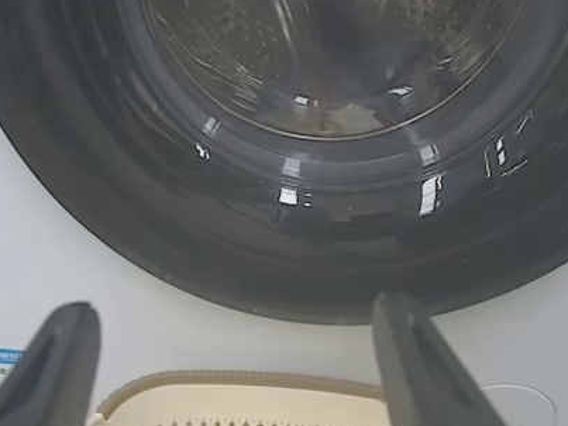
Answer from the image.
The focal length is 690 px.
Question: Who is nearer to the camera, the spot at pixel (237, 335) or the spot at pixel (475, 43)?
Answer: The spot at pixel (475, 43)

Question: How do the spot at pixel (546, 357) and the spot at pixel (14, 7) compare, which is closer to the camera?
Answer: The spot at pixel (14, 7)

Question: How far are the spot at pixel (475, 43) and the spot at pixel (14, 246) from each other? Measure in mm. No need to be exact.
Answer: 363 millimetres

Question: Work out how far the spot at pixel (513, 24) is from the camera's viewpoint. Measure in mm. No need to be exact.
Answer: 440 millimetres

